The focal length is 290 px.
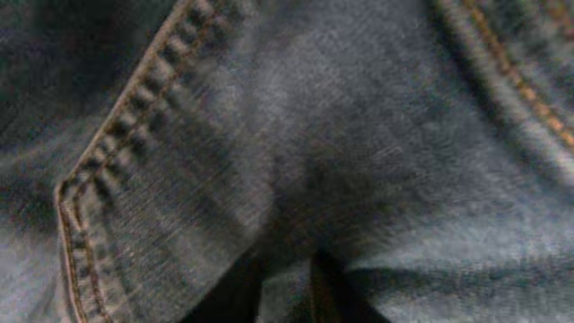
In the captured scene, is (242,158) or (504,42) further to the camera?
(242,158)

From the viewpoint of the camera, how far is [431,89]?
0.08 metres

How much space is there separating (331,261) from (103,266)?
0.296ft

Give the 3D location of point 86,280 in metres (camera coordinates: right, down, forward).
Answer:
(-0.079, 0.048, 0.115)

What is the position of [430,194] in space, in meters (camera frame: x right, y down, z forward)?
(0.040, 0.009, 0.080)

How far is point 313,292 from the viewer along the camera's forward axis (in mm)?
92

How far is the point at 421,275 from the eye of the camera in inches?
3.32

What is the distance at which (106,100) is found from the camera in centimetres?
10.1

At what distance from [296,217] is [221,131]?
0.119 feet

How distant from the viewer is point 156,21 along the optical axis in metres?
0.09

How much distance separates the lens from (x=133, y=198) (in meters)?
0.11

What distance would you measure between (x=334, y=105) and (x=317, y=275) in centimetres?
4.9

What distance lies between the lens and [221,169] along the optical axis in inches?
3.80

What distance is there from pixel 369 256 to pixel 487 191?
37 millimetres

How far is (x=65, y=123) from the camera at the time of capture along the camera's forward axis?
0.349 ft

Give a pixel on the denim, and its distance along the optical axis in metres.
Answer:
(360, 135), 0.082 metres

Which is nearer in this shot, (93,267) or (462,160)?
(462,160)

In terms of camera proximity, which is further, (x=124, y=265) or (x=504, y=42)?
(x=124, y=265)
